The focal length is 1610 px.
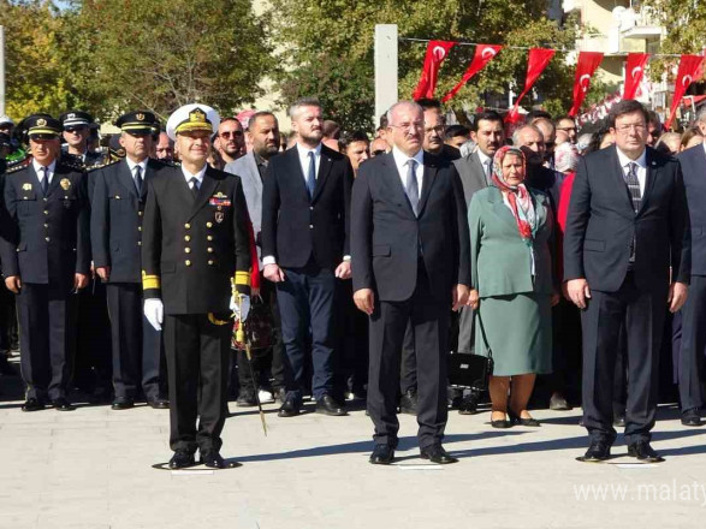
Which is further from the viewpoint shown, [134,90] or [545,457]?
[134,90]

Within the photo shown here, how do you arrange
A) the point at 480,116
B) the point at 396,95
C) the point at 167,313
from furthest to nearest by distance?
the point at 396,95
the point at 480,116
the point at 167,313

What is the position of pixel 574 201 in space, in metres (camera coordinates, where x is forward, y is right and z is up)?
(9.72, 1.34, 0.38)

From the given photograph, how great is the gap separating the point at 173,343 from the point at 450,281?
1.70 metres

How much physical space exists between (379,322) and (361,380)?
3.26m

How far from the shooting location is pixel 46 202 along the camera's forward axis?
12183mm

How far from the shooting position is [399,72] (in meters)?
49.3

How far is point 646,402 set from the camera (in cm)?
949

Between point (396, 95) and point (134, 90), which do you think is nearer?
point (396, 95)

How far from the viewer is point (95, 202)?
40.1ft

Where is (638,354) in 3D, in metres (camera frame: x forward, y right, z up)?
(9.57, 1.70, -0.53)

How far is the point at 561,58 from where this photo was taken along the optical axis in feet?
151

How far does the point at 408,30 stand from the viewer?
46.8 meters

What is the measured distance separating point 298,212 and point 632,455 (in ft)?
11.1

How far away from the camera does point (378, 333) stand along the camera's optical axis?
967 cm

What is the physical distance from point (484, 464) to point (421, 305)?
1013mm

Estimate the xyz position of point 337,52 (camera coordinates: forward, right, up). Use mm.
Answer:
(51068, -497, 6747)

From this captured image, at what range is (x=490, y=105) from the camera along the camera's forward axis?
54340 mm

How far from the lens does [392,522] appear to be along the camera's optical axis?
769 cm

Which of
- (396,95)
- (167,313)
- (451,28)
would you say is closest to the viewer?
(167,313)

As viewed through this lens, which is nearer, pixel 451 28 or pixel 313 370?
pixel 313 370

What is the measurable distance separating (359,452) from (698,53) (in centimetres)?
2572

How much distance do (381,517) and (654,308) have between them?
103 inches
